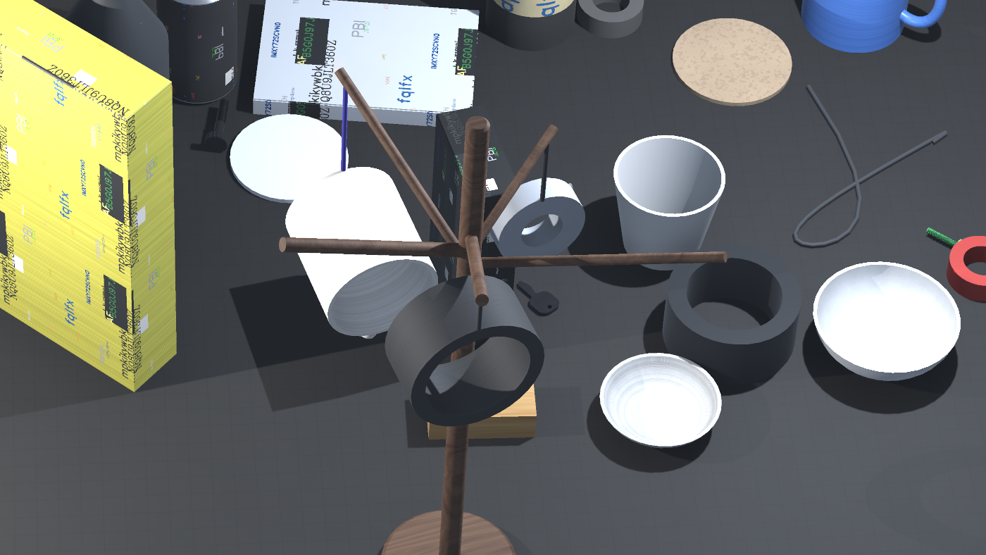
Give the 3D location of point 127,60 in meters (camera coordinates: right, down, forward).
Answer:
(-0.267, -0.158, 2.851)

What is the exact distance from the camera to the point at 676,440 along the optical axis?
302.3 centimetres

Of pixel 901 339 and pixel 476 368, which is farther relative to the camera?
pixel 901 339

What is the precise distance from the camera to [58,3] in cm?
332.0

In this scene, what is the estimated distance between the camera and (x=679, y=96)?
10.767 ft

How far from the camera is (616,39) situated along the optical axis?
3.324 metres

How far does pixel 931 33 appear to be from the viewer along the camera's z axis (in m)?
3.348

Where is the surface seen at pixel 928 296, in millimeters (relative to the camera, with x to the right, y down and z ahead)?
(346, 15, 3111)

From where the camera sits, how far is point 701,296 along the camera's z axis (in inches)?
122.84

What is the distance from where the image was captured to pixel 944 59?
3.327 metres

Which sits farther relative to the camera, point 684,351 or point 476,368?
point 684,351

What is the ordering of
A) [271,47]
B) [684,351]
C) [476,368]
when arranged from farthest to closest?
[271,47] → [684,351] → [476,368]

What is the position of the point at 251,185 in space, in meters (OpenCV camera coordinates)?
(-0.196, -0.075, 3.184)

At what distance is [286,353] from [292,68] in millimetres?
299

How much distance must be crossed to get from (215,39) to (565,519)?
0.520 metres

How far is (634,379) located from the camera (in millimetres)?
3057

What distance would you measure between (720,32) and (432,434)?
516mm

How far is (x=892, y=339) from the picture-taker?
3.106 m

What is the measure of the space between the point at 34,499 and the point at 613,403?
17.83 inches

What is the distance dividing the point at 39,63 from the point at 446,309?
42.6 centimetres

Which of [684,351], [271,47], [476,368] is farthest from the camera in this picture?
[271,47]

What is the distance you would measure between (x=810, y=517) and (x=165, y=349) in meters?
0.517
